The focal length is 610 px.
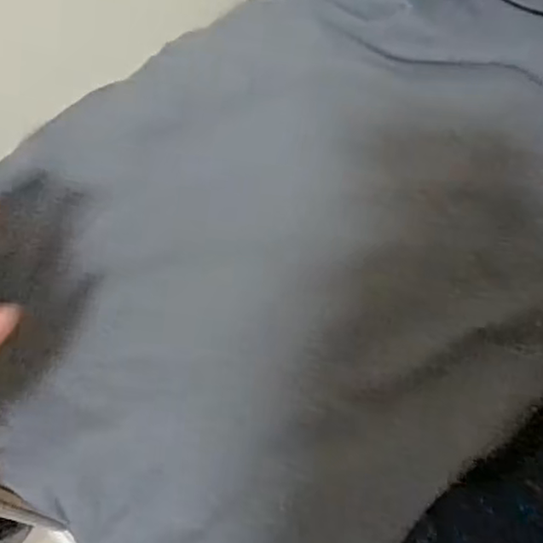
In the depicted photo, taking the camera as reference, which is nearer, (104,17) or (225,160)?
(225,160)

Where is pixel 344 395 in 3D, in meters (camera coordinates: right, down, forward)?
(0.037, 0.066, 0.331)

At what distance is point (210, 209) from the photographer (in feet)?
1.230

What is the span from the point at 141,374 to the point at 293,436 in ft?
0.292

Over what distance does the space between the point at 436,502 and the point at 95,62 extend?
14.80 inches

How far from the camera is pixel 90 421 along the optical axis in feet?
1.047

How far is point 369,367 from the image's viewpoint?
1.113 feet

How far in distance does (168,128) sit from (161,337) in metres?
0.138

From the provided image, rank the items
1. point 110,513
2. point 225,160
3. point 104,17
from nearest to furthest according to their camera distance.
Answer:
point 110,513 → point 225,160 → point 104,17

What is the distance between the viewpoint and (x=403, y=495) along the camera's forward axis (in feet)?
0.972

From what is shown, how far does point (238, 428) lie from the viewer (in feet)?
1.065

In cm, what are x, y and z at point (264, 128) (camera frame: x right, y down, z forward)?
(-0.6, -9.5, 40.1)

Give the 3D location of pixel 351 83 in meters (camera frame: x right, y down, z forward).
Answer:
(0.053, -0.130, 0.424)

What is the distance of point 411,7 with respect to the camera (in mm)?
448

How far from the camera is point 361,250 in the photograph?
37.8 centimetres

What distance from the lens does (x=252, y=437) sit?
1.059ft

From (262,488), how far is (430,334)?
4.88 inches

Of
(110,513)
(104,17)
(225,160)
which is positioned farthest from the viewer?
(104,17)

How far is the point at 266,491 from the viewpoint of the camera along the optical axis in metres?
0.314

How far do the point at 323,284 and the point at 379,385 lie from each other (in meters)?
0.068

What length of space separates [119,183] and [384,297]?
0.573 ft

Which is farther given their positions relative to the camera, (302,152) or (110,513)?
(302,152)
